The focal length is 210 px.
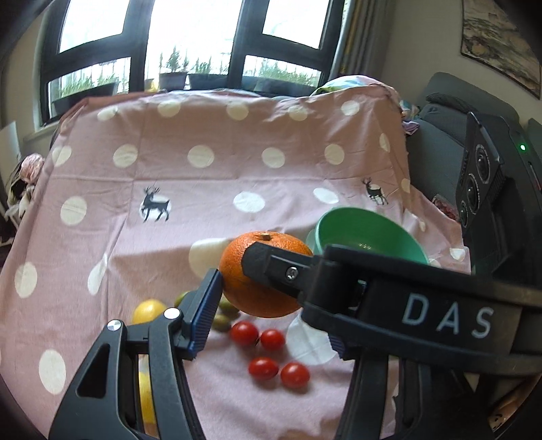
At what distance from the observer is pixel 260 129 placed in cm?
56.8

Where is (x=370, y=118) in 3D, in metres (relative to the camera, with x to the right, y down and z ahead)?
(0.328, -0.344, 0.573)

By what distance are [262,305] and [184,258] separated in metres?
0.209

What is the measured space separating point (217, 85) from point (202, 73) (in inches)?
5.06

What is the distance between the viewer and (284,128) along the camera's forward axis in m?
0.591

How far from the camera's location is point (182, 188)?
42.4cm

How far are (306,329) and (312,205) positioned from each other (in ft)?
0.977

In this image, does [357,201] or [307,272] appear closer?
[307,272]

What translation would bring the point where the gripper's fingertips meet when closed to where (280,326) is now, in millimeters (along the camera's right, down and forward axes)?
(11, 98, 109)

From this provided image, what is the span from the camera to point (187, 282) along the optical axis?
10.45 inches

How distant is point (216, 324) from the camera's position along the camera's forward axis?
0.224 meters

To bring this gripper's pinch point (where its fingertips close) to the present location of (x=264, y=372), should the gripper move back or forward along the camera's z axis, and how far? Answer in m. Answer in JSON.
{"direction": "forward", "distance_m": 0.046}

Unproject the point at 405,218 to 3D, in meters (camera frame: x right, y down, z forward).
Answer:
(0.407, -0.011, 0.535)

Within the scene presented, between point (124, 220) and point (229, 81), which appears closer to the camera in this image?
point (124, 220)

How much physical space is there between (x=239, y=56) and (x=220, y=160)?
88.3cm

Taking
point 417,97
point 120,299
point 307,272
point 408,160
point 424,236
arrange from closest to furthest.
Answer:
point 307,272
point 120,299
point 424,236
point 408,160
point 417,97

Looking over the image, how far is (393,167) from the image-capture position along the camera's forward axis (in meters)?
0.585

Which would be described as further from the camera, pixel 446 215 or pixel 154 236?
pixel 446 215

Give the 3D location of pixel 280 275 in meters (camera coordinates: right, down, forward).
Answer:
(0.003, 0.022, 0.081)

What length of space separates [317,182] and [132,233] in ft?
1.520

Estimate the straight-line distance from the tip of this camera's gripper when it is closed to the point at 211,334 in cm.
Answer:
15.5

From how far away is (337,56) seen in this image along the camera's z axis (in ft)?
2.991

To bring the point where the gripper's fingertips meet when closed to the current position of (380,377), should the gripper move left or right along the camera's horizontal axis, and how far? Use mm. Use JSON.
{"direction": "right", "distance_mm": 36}

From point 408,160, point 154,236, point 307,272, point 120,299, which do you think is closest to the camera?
point 307,272

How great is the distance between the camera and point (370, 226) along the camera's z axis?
1.162ft

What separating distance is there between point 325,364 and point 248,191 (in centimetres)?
38.0

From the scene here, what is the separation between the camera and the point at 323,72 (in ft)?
3.837
